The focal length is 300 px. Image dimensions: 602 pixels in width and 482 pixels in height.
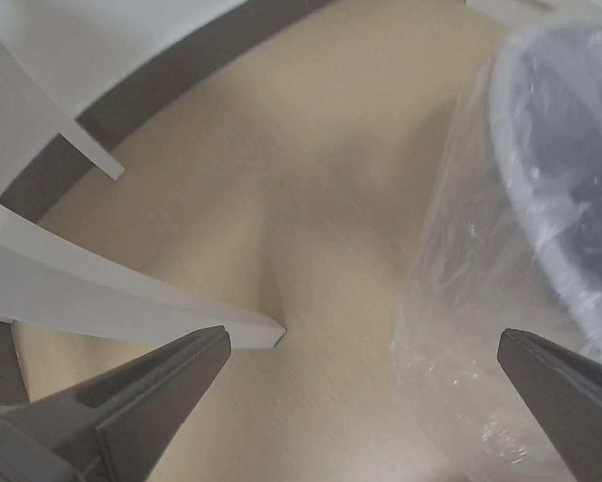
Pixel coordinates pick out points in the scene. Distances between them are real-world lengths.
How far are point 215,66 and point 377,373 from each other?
0.547m

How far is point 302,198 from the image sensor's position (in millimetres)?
381

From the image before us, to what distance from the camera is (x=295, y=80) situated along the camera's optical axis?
45.5 cm

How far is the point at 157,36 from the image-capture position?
39.9cm

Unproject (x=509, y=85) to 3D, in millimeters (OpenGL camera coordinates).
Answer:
(89, 66, -98)

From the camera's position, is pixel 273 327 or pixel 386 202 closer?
pixel 273 327

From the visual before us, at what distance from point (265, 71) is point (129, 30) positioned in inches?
9.22

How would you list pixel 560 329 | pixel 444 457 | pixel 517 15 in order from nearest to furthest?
pixel 560 329, pixel 444 457, pixel 517 15

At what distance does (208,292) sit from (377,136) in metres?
0.298

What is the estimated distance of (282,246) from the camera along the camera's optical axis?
36.6 centimetres

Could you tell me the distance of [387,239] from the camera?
1.107 feet

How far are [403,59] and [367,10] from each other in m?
0.178

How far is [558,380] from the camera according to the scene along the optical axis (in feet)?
0.178

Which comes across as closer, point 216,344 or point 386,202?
point 216,344

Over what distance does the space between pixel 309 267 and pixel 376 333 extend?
104 millimetres

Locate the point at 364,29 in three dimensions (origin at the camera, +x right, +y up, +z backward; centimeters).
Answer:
(10.6, 39.1, -46.5)

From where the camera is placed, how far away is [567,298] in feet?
0.235

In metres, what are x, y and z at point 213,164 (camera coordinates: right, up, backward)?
(-0.130, 0.109, -0.434)

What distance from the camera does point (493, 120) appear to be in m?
0.095

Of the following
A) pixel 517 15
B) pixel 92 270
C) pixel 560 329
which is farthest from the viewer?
pixel 517 15

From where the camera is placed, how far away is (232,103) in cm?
46.9

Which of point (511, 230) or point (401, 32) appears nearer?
point (511, 230)

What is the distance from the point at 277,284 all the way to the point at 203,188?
180 millimetres
